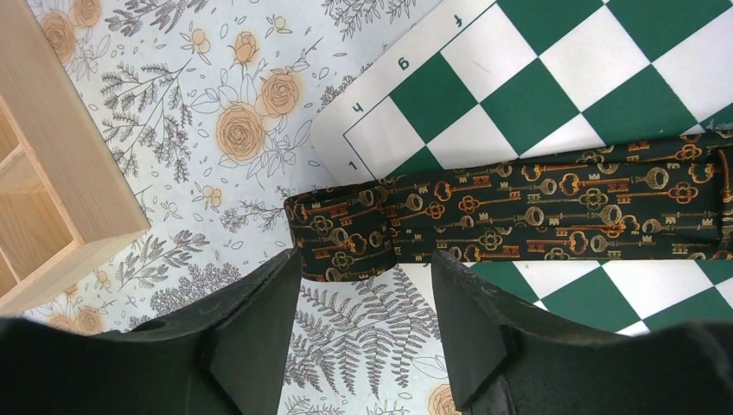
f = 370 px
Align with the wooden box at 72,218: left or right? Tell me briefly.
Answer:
Measured against the claw, the wooden box at 72,218 lies left.
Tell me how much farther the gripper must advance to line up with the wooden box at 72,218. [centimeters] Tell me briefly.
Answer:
The axial distance from the jaws to the wooden box at 72,218 is 7.2 cm.
